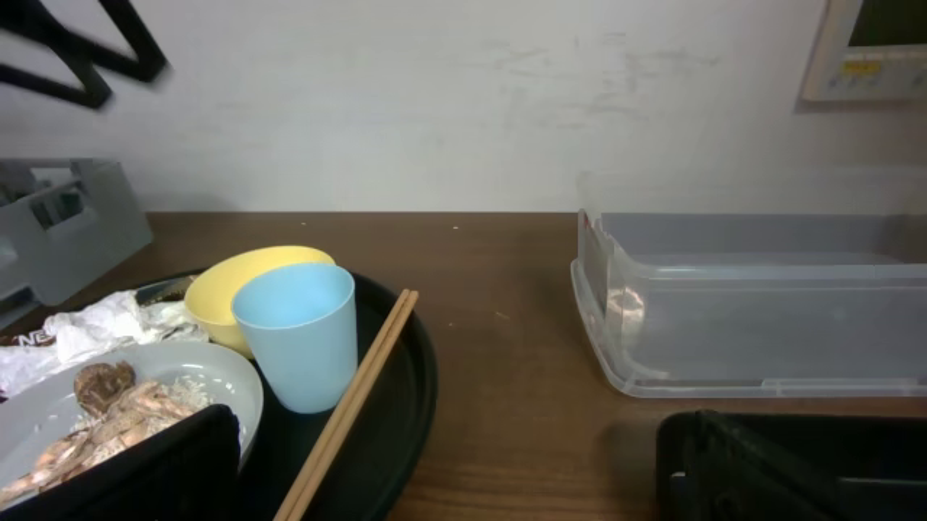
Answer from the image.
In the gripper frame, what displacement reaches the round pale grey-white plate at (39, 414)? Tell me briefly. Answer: It's 289 millimeters left, 159 millimeters down and 173 millimeters forward.
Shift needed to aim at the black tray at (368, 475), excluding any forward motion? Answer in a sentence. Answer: Getting the TCP in line with the black tray at (368, 475) takes 55 millimeters left and 163 millimeters down.
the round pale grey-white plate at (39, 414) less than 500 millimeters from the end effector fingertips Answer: yes
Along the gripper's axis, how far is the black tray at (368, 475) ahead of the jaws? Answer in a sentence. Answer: In the gripper's forward direction, the gap from the tips to the black tray at (368, 475) measures 129 millimeters.
